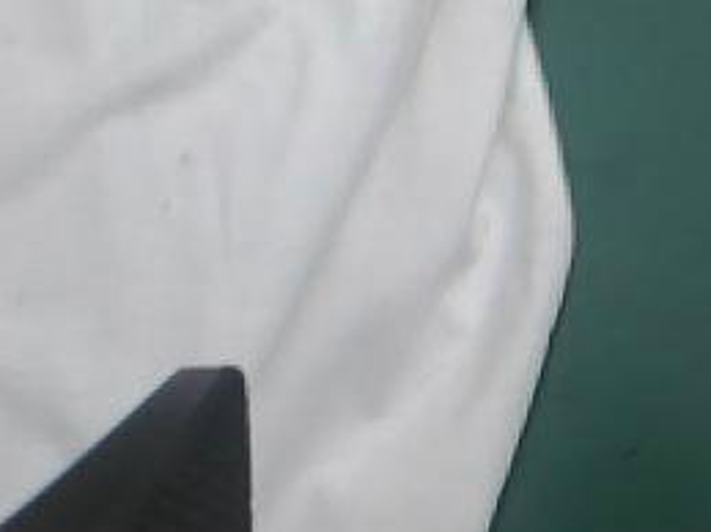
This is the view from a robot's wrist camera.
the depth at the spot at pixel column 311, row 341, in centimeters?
35.8 centimeters
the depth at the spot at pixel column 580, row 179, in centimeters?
38.0 centimeters
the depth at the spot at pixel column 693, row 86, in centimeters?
37.7 centimeters
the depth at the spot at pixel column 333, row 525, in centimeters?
34.7 centimeters
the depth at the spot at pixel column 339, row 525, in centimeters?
34.7 centimeters
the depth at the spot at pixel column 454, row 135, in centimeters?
34.0 centimeters
